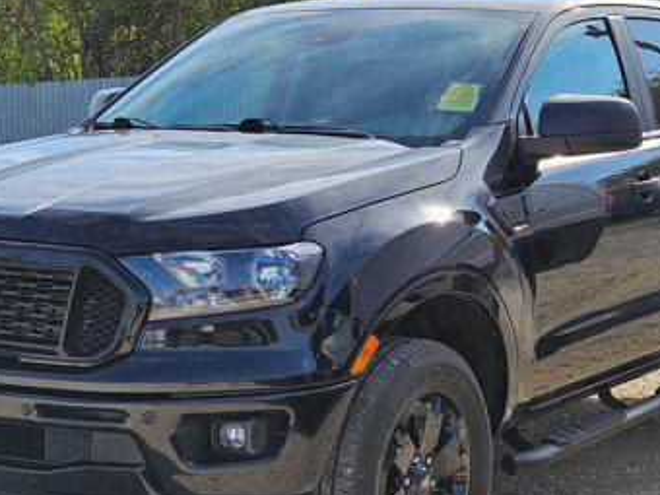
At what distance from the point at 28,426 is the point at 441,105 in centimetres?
175

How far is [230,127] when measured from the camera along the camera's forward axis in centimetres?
484

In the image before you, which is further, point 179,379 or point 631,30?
point 631,30

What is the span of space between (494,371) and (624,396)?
3018 mm

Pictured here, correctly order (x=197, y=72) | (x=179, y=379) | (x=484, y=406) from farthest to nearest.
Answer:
(x=197, y=72)
(x=484, y=406)
(x=179, y=379)

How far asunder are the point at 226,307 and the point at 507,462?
1.45 m

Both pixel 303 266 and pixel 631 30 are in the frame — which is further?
pixel 631 30

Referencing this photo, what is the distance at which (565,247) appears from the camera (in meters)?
4.66

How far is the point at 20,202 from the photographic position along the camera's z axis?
3.79m

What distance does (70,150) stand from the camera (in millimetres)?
4516

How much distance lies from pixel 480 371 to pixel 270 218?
1.14m

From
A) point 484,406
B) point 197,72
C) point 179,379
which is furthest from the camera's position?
point 197,72

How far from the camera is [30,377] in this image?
11.9 feet

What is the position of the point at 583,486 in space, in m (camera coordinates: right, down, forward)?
(1.03, 0.97, 5.68)

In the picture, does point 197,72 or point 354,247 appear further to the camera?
point 197,72

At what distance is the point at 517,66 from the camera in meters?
4.70

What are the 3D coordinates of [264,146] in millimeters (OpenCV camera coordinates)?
(-202, -314, 4398)

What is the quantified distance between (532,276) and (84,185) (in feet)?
4.83

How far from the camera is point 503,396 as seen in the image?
446 centimetres

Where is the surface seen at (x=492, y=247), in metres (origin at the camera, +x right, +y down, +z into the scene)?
(0.49, 0.00, 4.26)

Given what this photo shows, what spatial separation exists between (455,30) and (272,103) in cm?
69

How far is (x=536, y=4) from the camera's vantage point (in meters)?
5.06

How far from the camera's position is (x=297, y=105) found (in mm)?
4825
